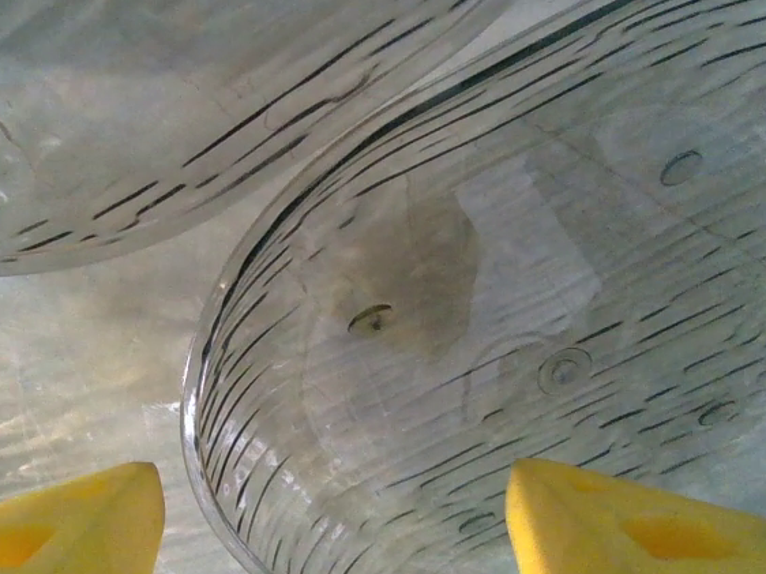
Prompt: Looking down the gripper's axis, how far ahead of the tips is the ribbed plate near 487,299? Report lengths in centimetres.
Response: 2.4

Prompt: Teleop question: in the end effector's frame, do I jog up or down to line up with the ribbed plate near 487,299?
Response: up

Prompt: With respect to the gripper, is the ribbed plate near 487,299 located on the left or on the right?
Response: right

